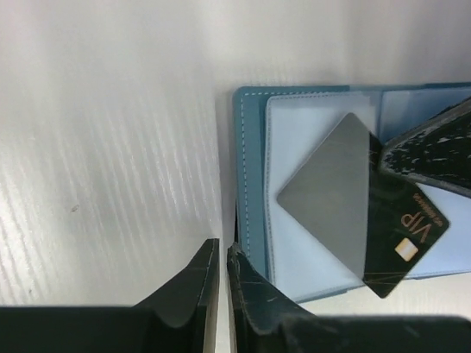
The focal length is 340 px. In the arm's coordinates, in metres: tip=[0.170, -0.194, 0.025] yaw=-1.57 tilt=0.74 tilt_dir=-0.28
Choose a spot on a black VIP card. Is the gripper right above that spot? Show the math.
Black VIP card: at (407, 223)
Going straight down, the gripper lands at: (214, 243)
Offset right in the picture ≈ 0.097 m
Offset up in the picture ≈ 0.006 m
Picture right, in the arm's axes = (cos(yaw), sin(yaw)) = (cos(-1.57), sin(-1.57)) = (0.001, -1.000)
Picture up, in the arm's axes = (-sin(yaw), cos(yaw)) = (1.000, 0.001)
Move = offset right × picture right + offset up × picture up = 0.097 × (0.001, -1.000) + 0.006 × (1.000, 0.001) = (0.006, -0.097) m
Target = tip + move = (0.170, -0.194) + (0.006, -0.097) = (0.176, -0.291) m
Distance to move = √(0.006² + (-0.097)²) = 0.097 m
Lined up (within 0.02 m)? 0.097 ≥ 0.02, so no
